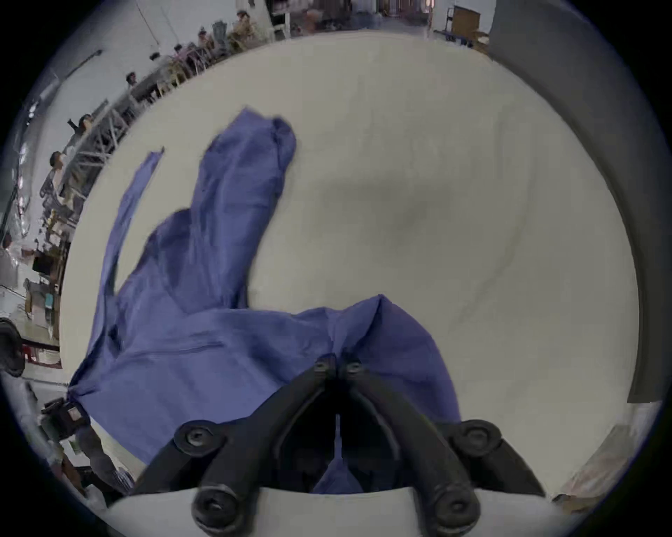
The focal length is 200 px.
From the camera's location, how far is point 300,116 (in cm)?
20.0

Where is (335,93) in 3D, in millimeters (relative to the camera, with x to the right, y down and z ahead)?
(-1, -249, 211)

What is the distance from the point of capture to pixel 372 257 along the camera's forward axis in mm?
142

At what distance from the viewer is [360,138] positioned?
177 millimetres

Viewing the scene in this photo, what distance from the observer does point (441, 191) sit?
151 mm

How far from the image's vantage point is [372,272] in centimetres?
13.9

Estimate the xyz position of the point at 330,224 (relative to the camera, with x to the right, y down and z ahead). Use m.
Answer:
(-0.004, -0.035, 0.153)

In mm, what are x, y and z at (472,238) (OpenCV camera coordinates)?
(111, -24, 136)

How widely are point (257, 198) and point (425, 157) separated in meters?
0.163

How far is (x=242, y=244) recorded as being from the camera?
15.3 cm

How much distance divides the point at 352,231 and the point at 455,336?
4.30 inches

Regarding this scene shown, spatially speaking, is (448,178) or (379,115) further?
(379,115)

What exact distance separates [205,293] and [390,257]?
18.2 centimetres

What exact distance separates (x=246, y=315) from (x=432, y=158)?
0.233m

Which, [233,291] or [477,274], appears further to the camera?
[233,291]

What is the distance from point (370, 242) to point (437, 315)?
72mm

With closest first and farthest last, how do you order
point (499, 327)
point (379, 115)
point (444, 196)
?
1. point (499, 327)
2. point (444, 196)
3. point (379, 115)

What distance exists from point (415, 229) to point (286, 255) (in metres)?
0.103

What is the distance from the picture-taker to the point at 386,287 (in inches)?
5.35

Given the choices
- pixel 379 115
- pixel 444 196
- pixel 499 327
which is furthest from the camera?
pixel 379 115

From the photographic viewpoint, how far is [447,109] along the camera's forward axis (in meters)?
0.185

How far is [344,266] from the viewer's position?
143mm

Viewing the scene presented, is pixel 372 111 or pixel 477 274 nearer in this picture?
pixel 477 274
